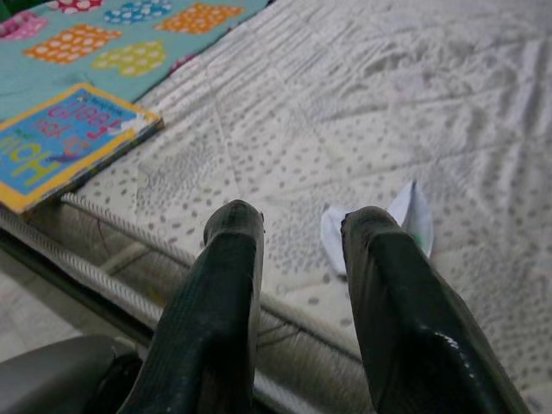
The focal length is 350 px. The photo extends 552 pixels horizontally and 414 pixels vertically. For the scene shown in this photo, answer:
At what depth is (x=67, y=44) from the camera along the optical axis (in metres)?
0.643

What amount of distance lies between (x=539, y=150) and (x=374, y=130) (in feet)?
0.527

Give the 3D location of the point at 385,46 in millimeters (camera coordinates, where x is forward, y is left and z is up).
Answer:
(527, -169, 243)

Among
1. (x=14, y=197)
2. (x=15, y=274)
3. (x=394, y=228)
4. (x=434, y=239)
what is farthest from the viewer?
(x=15, y=274)

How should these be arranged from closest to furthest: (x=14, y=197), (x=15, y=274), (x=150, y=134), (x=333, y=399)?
(x=333, y=399) < (x=14, y=197) < (x=150, y=134) < (x=15, y=274)

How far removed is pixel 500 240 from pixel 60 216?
1.340 ft

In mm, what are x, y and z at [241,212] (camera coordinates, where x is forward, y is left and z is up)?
(90, 8, -1)

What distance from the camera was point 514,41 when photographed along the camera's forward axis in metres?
0.501

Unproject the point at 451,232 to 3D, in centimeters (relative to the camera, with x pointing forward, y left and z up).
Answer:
(29.1, -14.8, -2.1)

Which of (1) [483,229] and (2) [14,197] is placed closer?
(1) [483,229]

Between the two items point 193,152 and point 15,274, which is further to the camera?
point 15,274

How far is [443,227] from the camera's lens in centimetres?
29.6

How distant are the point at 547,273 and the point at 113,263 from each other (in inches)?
14.28

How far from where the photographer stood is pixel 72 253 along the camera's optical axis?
0.379 meters

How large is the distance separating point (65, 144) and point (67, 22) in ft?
1.520

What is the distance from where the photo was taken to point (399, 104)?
1.378 ft

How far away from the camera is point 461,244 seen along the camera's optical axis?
28.2 cm

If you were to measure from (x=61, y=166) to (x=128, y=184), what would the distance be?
8.2 cm

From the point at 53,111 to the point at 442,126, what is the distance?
47.8cm

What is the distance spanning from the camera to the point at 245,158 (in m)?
0.379

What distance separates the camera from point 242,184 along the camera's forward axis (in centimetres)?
35.2

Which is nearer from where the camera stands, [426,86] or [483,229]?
[483,229]

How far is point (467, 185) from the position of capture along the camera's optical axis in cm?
32.4
